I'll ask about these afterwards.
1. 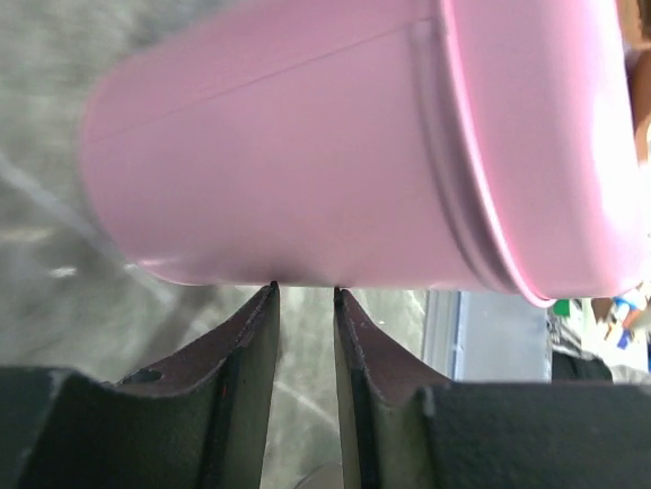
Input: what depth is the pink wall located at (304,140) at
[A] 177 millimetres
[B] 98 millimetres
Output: B
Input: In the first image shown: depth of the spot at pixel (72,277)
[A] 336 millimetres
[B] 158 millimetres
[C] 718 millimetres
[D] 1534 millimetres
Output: B
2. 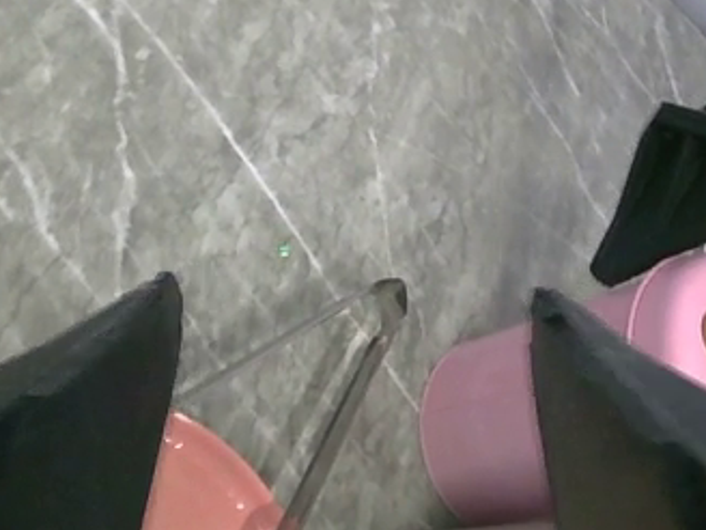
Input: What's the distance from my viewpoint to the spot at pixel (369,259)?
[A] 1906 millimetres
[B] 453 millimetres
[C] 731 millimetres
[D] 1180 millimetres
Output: B
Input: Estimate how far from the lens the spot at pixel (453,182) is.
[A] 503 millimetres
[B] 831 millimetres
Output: A
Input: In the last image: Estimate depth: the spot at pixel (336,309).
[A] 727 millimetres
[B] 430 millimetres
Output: B
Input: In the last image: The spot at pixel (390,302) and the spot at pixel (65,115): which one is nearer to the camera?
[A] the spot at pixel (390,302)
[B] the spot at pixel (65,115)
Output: B
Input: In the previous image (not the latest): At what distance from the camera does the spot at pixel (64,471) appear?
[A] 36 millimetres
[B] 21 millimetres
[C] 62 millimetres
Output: A
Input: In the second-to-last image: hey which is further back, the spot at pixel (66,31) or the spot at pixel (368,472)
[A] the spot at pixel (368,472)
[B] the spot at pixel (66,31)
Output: B
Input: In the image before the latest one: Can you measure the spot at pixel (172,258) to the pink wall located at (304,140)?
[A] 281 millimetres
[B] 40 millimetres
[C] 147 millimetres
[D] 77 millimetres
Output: D
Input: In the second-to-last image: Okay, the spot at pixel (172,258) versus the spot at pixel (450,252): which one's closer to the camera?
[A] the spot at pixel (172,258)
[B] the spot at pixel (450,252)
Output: B
